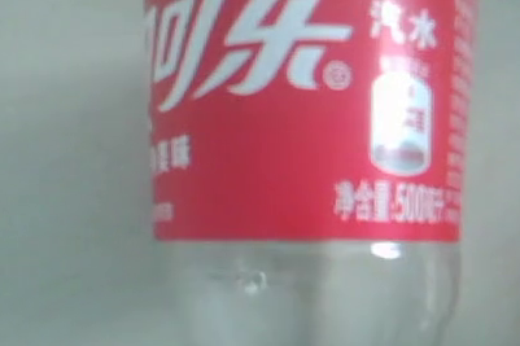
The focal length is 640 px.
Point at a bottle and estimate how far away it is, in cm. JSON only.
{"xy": [310, 92], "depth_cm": 8.4}
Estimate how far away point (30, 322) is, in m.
0.147
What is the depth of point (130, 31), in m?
0.149
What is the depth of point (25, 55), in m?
0.147
